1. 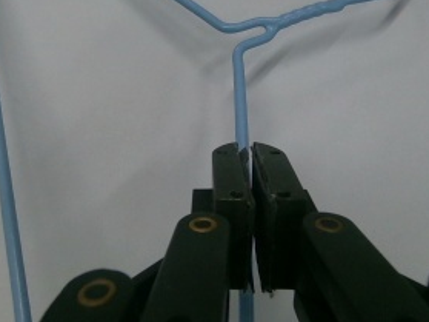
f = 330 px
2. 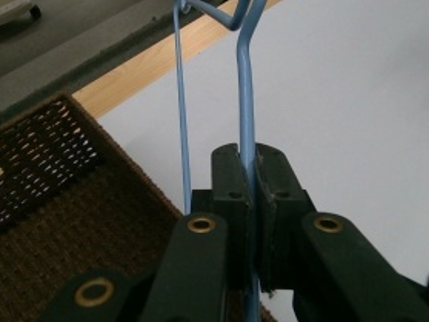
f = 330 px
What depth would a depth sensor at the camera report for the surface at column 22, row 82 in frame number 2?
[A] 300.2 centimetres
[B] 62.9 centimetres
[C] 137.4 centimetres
C
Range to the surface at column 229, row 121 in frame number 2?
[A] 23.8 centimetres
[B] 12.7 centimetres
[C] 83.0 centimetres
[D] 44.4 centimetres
D
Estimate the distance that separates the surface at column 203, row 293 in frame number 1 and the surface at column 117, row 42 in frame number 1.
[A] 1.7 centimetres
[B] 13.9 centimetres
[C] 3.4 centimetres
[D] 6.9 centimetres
B
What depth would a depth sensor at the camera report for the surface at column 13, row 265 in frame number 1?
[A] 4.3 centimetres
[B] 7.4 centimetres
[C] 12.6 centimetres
C
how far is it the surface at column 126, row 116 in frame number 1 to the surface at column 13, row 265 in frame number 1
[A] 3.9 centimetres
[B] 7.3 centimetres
B
